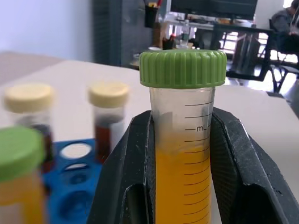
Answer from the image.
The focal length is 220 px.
> how long is the green screw cap seen at x=182, y=68 actually, not in the image
Use cm. Number only.
3.1
> Is the green screw cap seen at x=182, y=68 more than 3 centimeters wide, edge to edge? Yes or no?
No.
